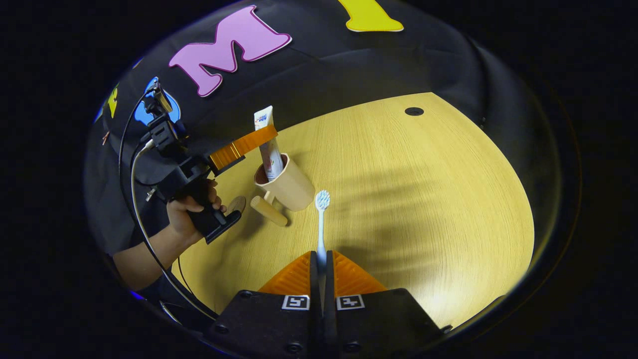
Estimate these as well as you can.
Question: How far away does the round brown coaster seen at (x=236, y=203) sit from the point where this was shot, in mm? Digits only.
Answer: 425

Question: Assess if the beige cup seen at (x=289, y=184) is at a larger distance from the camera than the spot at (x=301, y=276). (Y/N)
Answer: Y

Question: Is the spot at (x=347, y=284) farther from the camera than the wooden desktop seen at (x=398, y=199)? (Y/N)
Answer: N

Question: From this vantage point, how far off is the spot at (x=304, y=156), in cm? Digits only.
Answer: 41.0

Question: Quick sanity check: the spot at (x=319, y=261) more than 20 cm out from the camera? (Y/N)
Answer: N

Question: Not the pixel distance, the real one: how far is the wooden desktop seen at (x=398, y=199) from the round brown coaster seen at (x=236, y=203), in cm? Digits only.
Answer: 42.2

